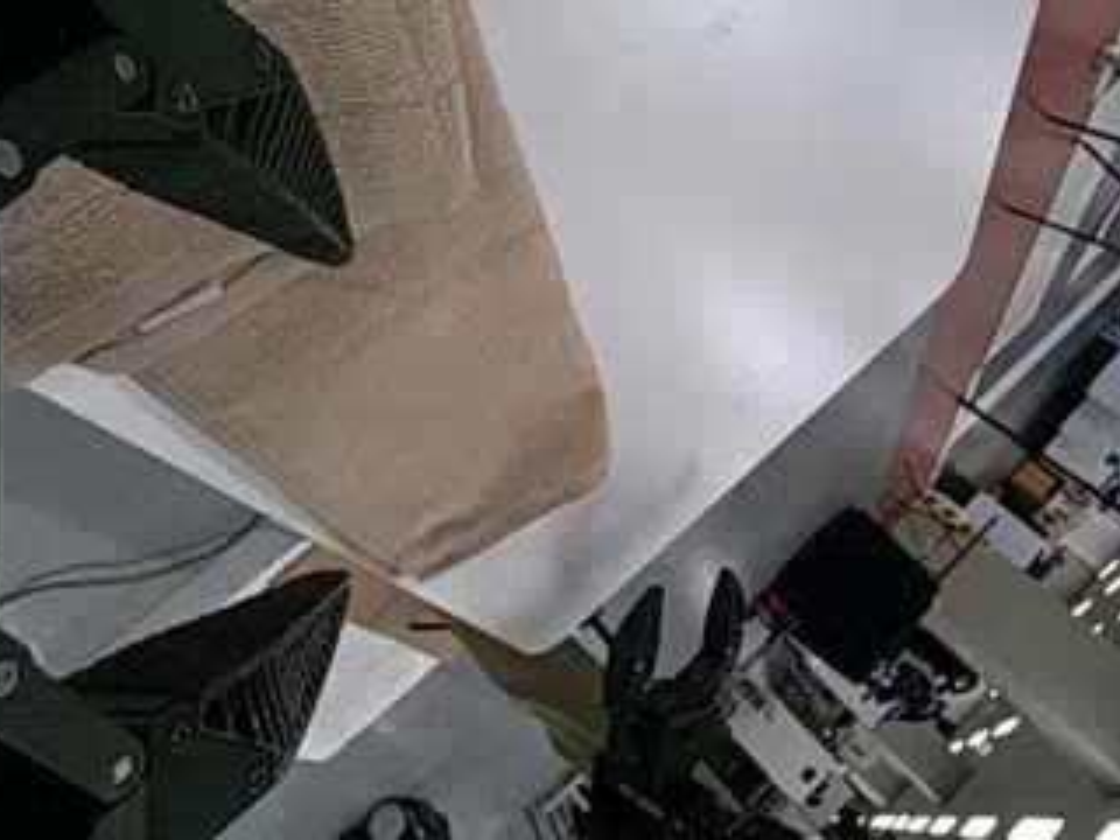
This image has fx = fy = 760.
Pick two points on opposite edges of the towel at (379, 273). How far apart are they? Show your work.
Real size ≈ 17.4 cm
Endpoints: (101, 370), (541, 217)
Size in pixels = √((541 - 101)² + (370 - 217)²) = 466 px
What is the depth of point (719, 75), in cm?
36.4
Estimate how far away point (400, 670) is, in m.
2.196
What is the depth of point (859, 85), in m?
0.448
